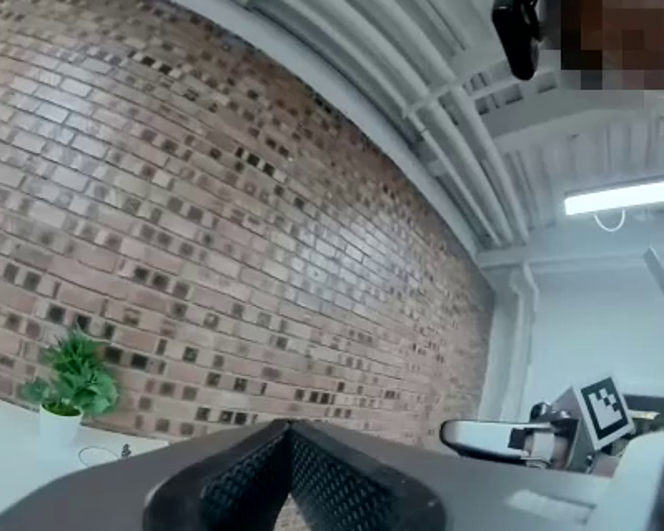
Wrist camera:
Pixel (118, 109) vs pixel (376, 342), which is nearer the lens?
Looking at pixel (118, 109) and pixel (376, 342), the camera sits closer to pixel (118, 109).
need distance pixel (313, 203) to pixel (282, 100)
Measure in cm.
The Euclidean distance from pixel (313, 203) to pixel (282, 100) measures 50.2 cm.
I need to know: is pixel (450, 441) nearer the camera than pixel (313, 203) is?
Yes
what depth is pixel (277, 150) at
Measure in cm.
Along the camera's viewing axis, pixel (277, 150) is 97.9 cm out.
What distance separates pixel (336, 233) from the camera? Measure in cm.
The camera depth at pixel (336, 233) is 113.8 cm.
